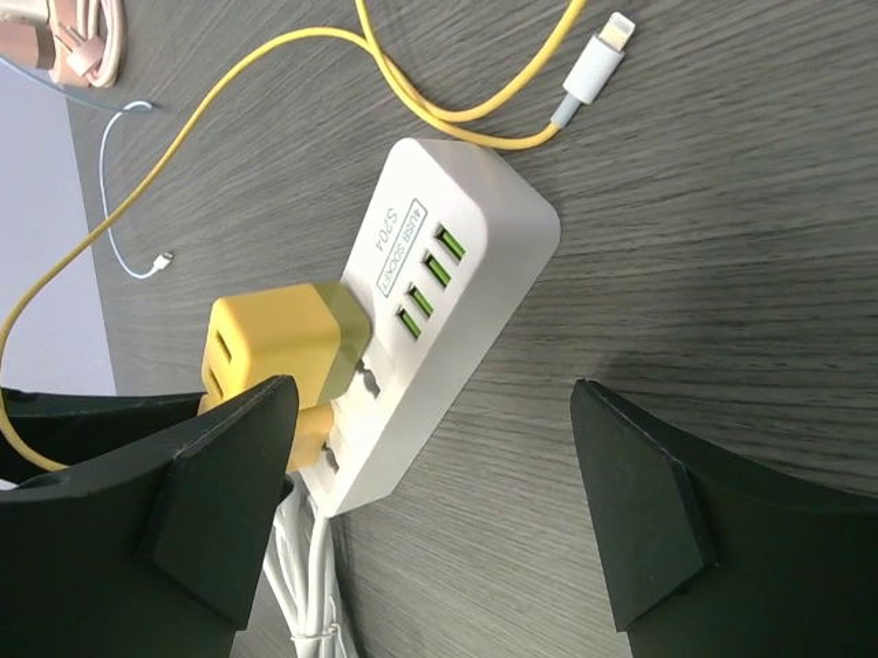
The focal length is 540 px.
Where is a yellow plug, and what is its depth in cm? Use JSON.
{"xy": [306, 332], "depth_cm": 16.2}
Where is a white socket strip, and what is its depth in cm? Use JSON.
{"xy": [456, 240], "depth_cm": 14.5}
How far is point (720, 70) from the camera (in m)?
0.118
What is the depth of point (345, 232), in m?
0.240
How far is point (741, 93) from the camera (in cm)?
11.6
